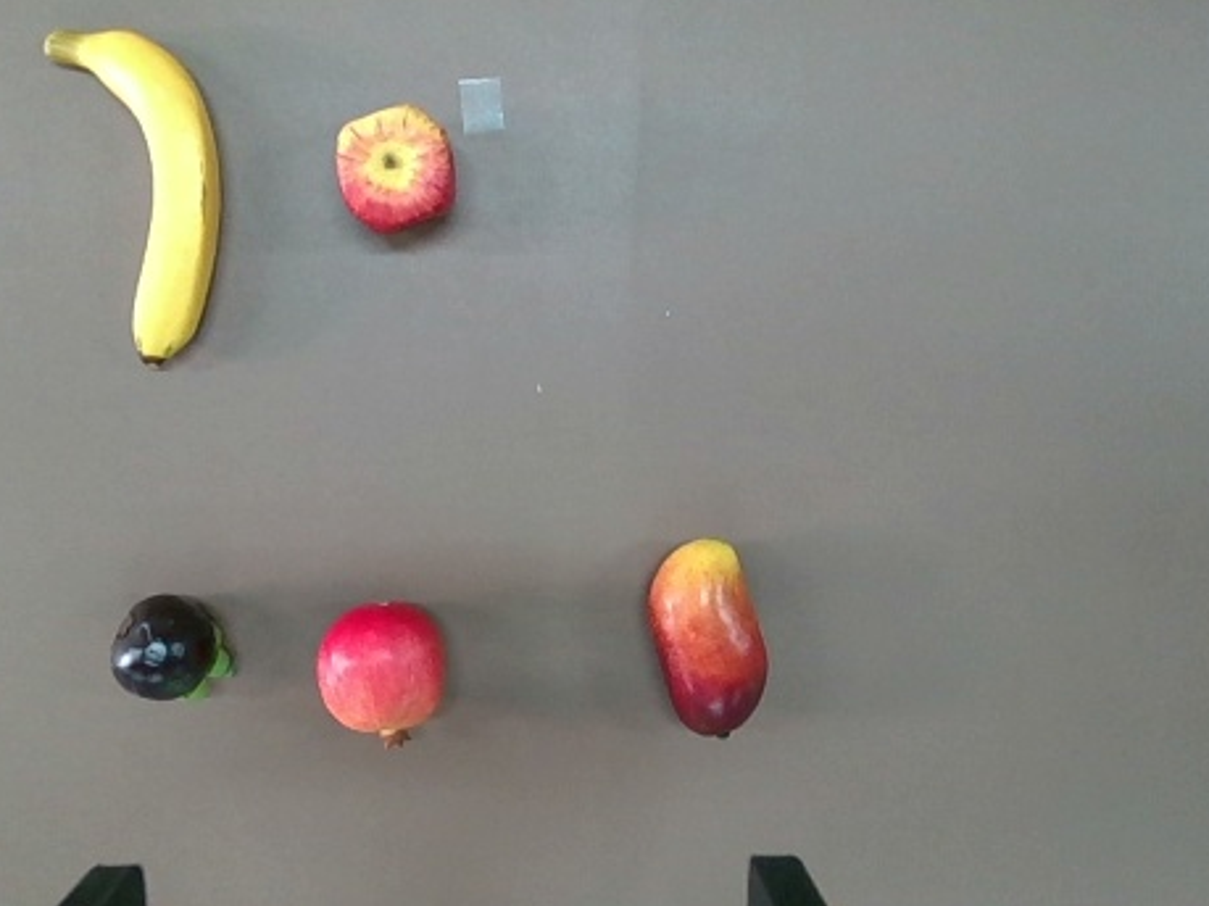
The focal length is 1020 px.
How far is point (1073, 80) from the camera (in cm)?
59.8
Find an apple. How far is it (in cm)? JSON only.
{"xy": [396, 169], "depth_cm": 54.6}
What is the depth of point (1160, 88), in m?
0.600
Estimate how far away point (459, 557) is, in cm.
64.1
